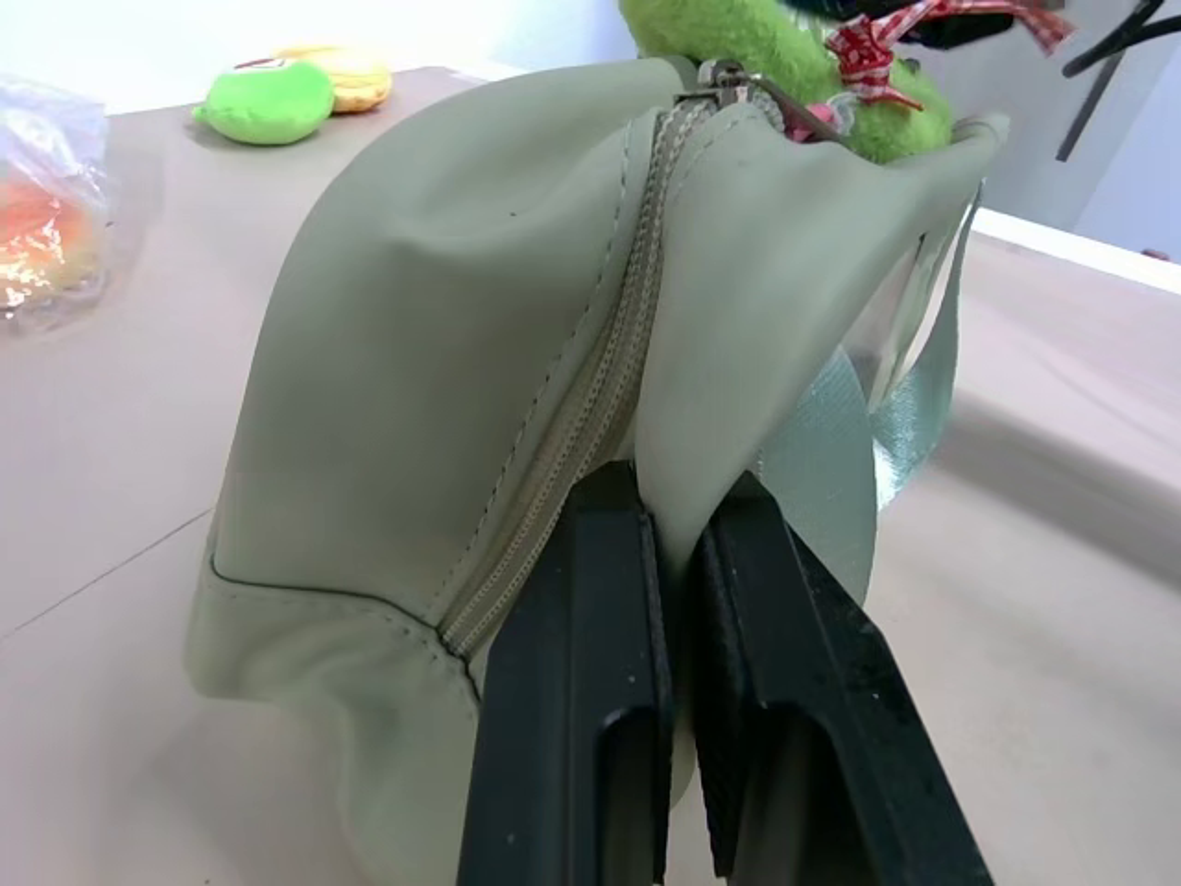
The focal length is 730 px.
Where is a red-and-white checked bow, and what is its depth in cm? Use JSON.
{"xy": [862, 41], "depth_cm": 13.5}
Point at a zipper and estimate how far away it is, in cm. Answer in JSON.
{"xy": [587, 429], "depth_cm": 10.1}
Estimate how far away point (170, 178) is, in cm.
45.0
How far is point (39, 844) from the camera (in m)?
0.160
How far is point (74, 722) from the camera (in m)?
0.183
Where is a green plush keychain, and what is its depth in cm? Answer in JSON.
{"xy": [272, 100], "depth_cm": 49.4}
